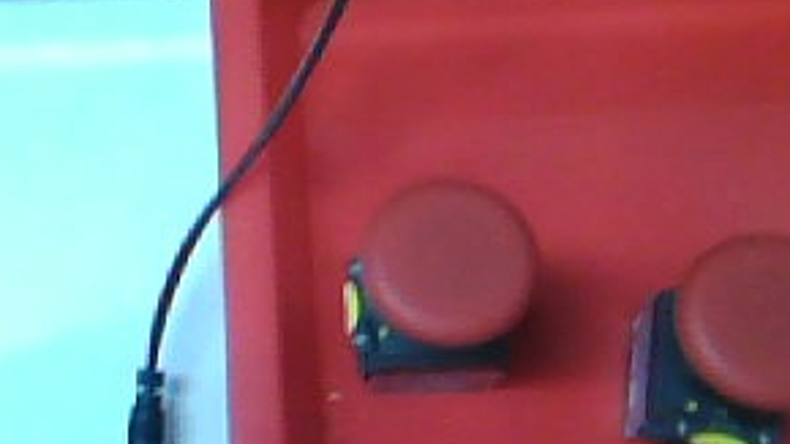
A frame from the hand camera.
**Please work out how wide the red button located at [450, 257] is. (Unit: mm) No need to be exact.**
37 mm

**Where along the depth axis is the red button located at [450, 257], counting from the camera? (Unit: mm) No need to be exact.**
287 mm

